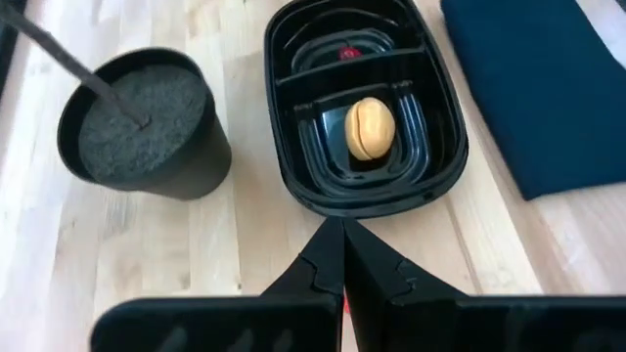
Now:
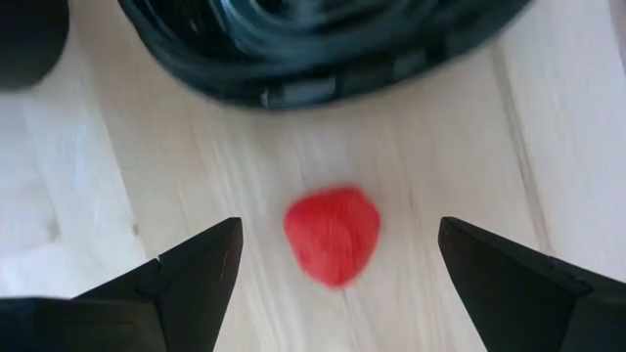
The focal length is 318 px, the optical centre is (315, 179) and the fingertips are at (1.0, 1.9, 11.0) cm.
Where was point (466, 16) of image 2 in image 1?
[431, 184]
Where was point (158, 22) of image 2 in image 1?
[292, 170]
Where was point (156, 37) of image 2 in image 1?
[290, 177]
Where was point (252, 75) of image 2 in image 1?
[324, 200]
